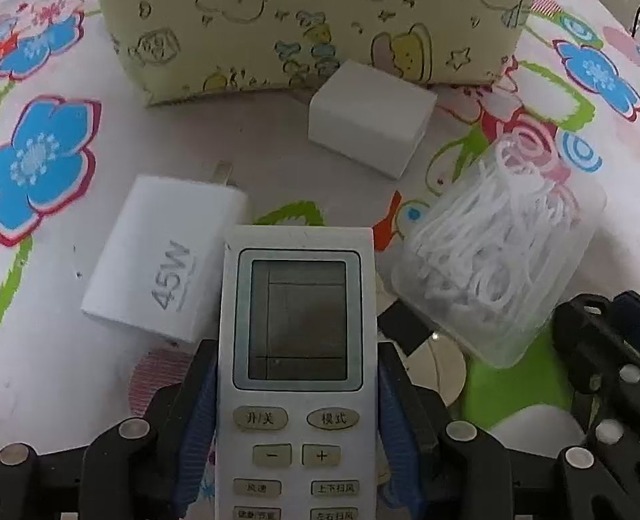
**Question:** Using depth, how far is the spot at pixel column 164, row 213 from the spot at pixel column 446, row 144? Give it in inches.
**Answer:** 5.2

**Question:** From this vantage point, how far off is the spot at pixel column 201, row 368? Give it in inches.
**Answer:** 3.9

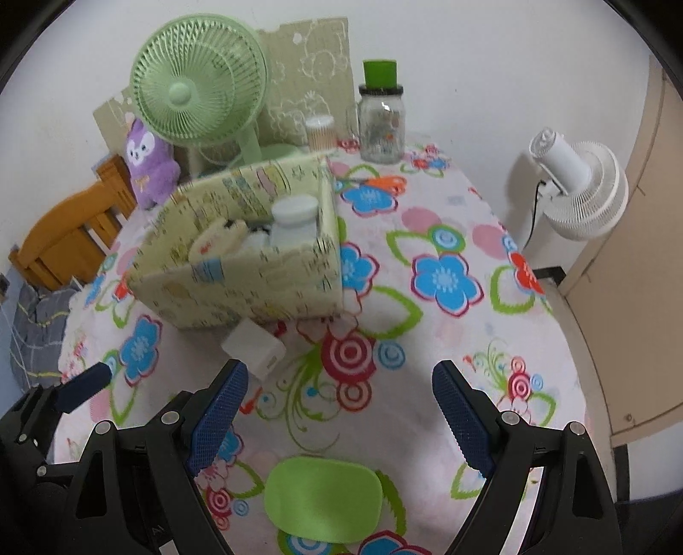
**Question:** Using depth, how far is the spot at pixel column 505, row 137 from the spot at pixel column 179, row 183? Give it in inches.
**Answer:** 32.2

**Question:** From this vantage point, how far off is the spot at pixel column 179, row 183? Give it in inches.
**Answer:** 19.4

